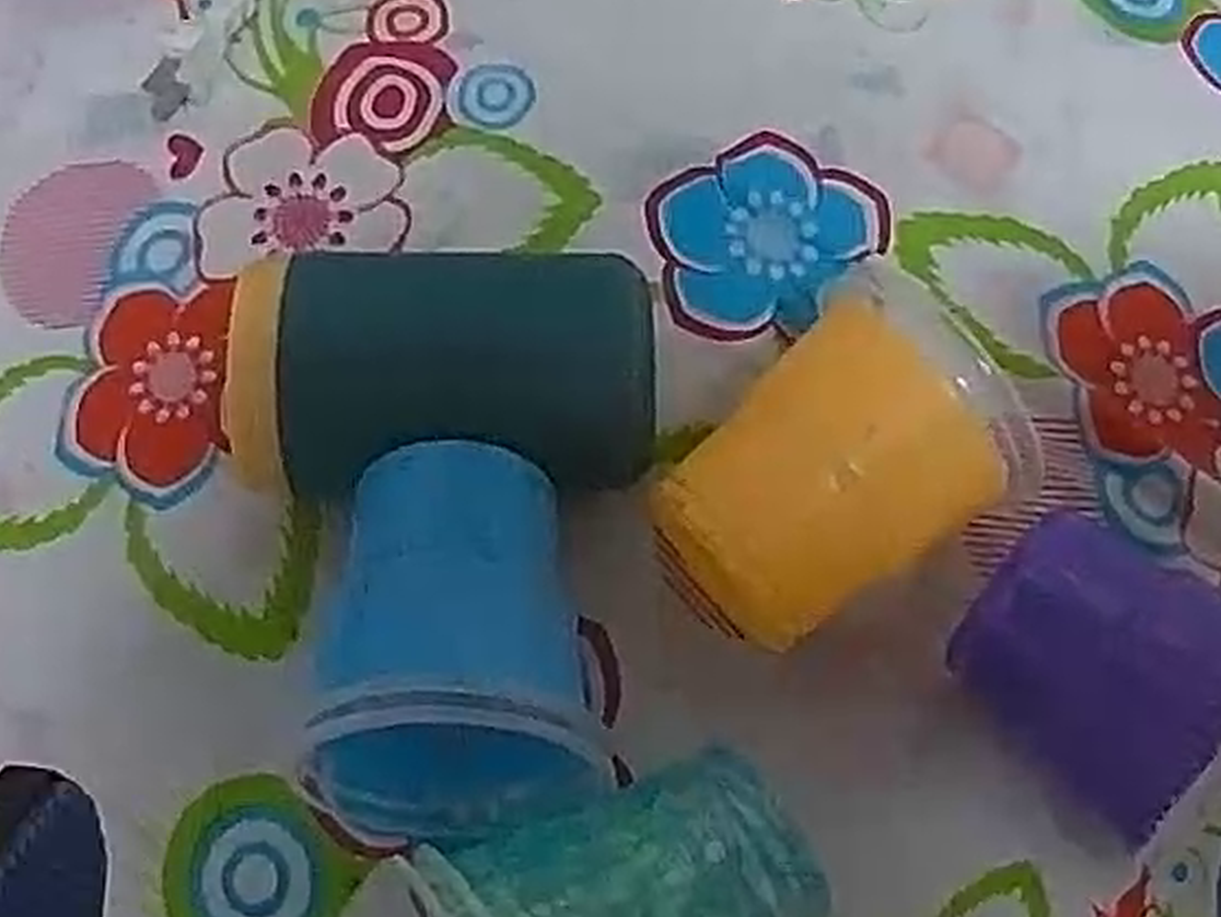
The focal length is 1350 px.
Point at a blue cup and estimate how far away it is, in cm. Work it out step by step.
Pixel: (445, 629)
Opposite edges: (307, 664), (576, 611)
Size in the image = √((576 − 307)² + (664 − 611)²) = 274 px
Real size ≈ 6.4 cm
Depth = focal length × real size ÷ size in the image = 1350 × 6.4 ÷ 274 = 31.5 cm
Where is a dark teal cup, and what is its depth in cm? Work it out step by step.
Pixel: (456, 368)
Opposite edges: (235, 381), (657, 381)
Size in the image = 657 − 235 = 422 px
Real size ≈ 10.8 cm
Depth = focal length × real size ÷ size in the image = 1350 × 10.8 ÷ 422 = 34.5 cm
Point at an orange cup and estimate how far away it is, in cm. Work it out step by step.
Pixel: (839, 480)
Opposite edges: (755, 378), (906, 577)
Size in the image = √((906 − 755)² + (577 − 378)²) = 250 px
Real size ≈ 6.3 cm
Depth = focal length × real size ÷ size in the image = 1350 × 6.3 ÷ 250 = 34.0 cm
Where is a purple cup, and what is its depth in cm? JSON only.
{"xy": [1121, 672], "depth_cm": 29.7}
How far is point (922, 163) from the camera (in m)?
0.436
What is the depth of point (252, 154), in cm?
43.1
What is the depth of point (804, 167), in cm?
43.3
